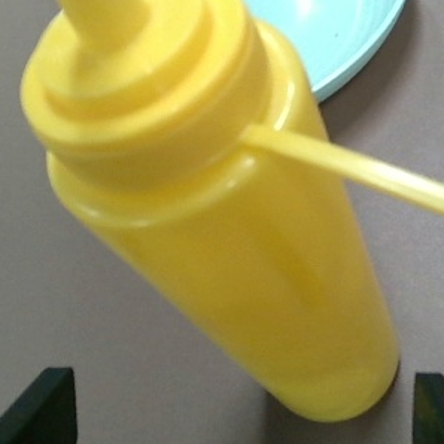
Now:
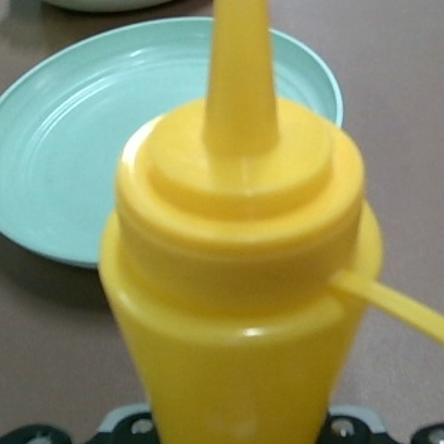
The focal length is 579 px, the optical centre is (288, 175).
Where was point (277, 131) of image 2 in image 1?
moved
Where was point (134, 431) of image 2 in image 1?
on the gripper
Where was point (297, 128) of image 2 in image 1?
moved
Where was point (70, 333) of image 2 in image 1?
hidden
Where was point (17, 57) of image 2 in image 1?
out of view
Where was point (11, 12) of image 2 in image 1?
out of view
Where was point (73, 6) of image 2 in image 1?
out of view
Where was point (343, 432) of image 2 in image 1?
on the gripper
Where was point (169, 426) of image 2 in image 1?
on the gripper
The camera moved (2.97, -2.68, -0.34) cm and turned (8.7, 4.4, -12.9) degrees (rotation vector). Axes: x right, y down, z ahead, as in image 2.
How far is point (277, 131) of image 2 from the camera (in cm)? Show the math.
In image 1: it moved, so can't triangulate
Estimated depth ~ 8.3 cm
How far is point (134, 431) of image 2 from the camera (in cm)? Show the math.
In image 1: it moves with the camera, so can't triangulate
Estimated depth ~ 11.6 cm
